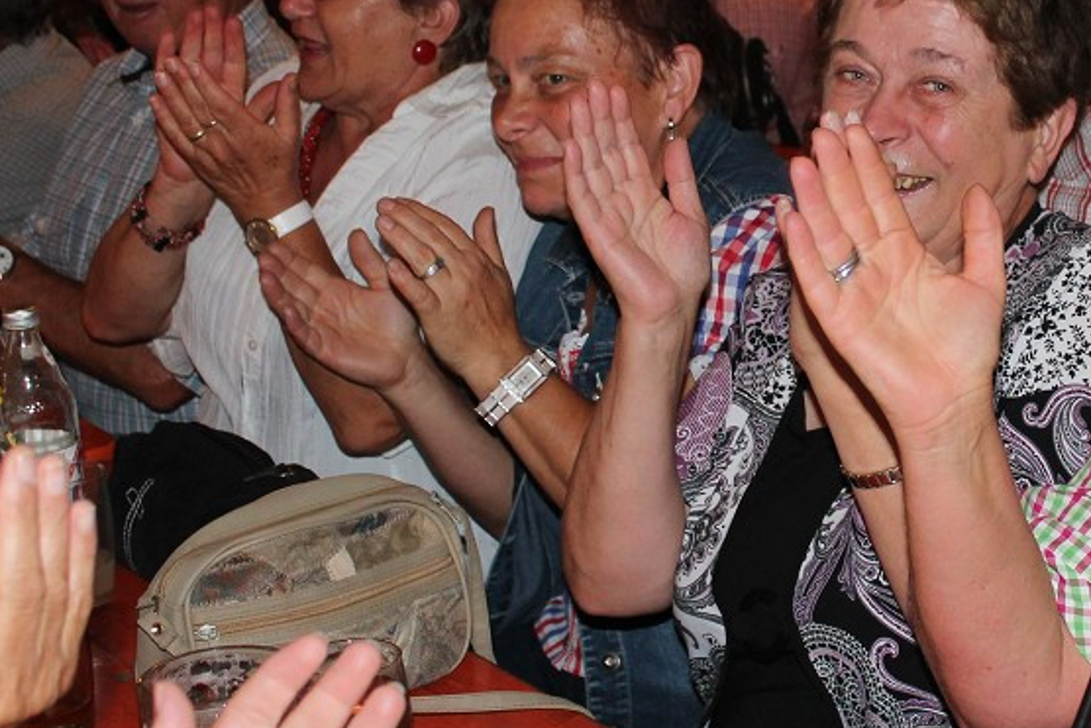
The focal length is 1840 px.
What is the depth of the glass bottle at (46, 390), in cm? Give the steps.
Edges: (29, 308), (71, 473)
Physical size ≈ 22.3 cm
Size in pixels = √((71 − 29)² + (473 − 308)²) = 170 px
Distance from the camera = focal length × physical size / size in pixels = 1840 × 22.3 / 170 = 241.4 cm
